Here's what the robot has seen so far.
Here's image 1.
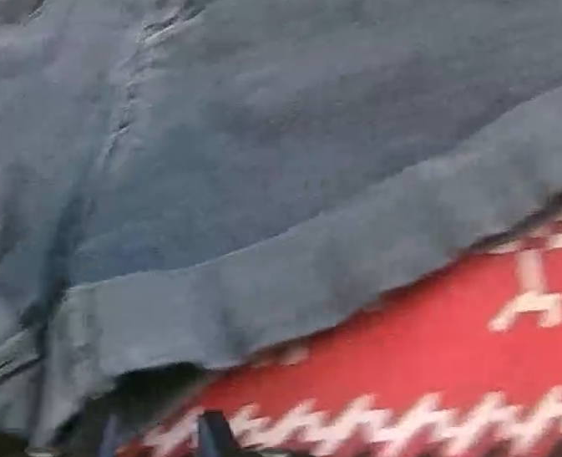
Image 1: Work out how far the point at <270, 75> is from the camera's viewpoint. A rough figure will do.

24 cm.

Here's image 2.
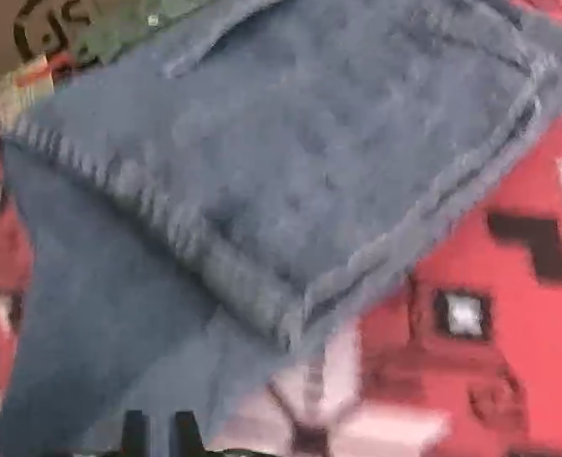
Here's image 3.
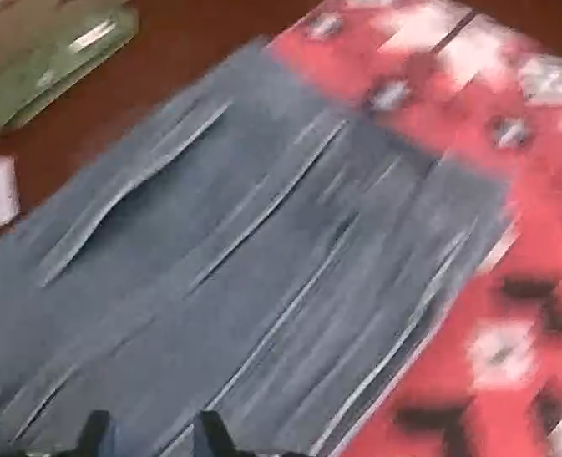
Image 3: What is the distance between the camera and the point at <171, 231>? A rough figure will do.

26 cm.

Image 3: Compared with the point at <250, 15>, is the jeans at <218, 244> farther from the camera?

No.

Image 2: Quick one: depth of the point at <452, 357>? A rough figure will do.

22 cm.

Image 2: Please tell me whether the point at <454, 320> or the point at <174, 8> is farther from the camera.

The point at <174, 8>.

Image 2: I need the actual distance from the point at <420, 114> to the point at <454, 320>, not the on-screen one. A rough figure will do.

8 cm.

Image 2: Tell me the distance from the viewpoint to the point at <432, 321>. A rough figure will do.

23 cm.

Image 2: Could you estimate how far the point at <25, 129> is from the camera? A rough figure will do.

28 cm.

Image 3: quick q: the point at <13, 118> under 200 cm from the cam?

Yes.

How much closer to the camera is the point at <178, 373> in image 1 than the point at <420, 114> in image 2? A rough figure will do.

5 cm.

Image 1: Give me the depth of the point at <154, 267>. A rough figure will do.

21 cm.

